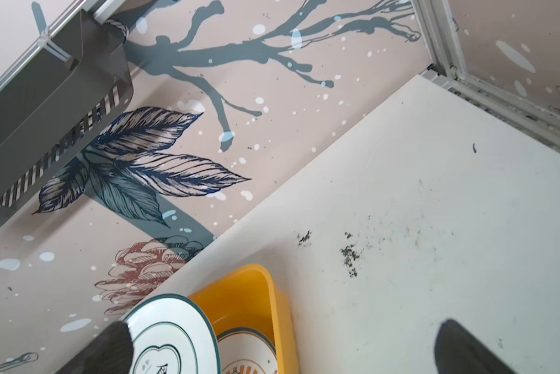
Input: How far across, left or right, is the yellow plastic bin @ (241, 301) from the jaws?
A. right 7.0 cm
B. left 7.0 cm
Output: B. left 7.0 cm
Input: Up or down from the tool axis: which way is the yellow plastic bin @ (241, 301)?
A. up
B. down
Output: B. down
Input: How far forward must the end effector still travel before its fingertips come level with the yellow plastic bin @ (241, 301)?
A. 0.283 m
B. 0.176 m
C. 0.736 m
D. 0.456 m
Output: A. 0.283 m
